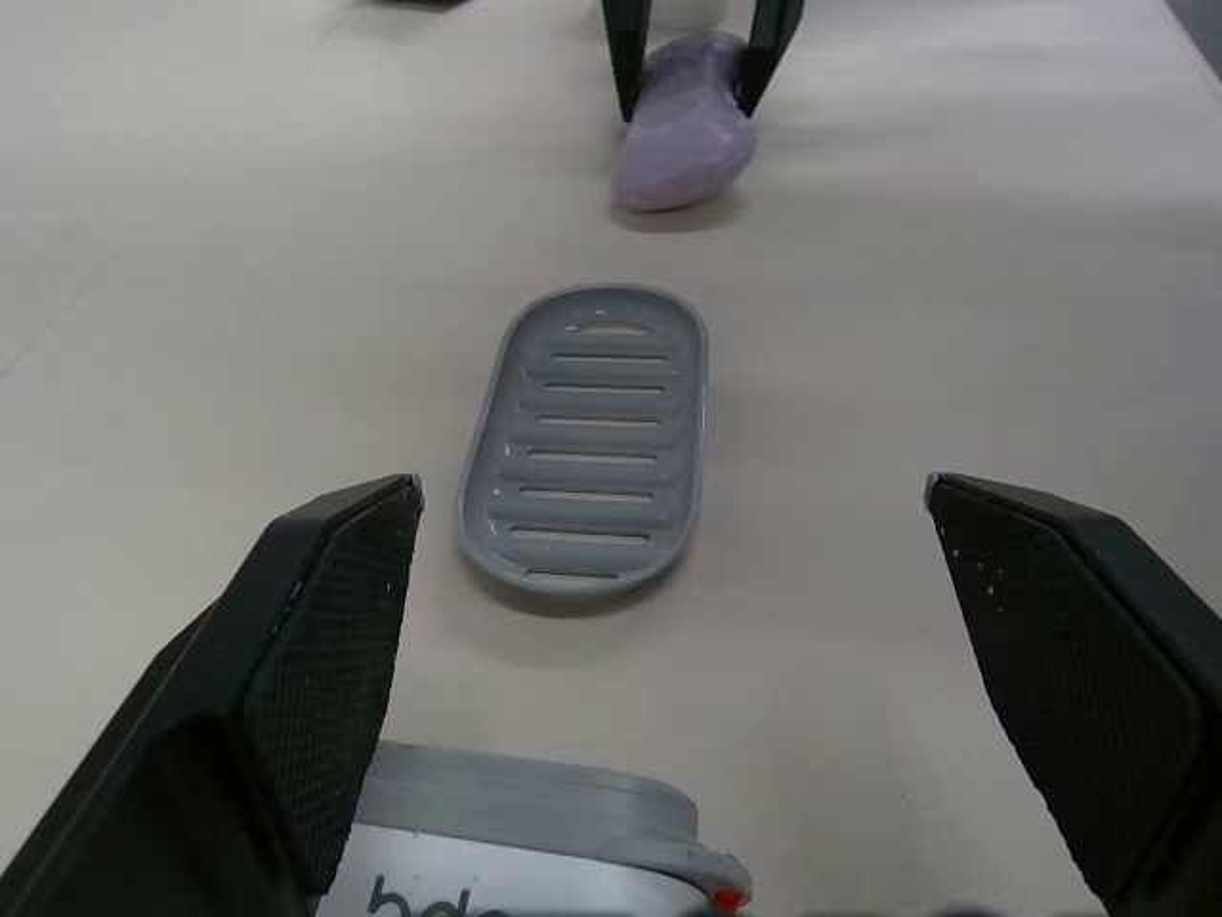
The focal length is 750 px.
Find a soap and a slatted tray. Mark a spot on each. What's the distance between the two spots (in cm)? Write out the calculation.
Soap: pixel (690, 142), depth ≈ 24.5 cm
Slatted tray: pixel (579, 491), depth ≈ 18.2 cm
Offset in the image plane ≈ 11.7 cm
Depth offset = 24.5 − 18.2 = 6.3 cm
Total distance = √(offset in the image plane² + depth offset²) = √(11.7² + 6.3²) = 13.3 cm
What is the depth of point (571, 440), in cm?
19.3
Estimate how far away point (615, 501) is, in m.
0.178
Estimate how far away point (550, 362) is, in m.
0.212
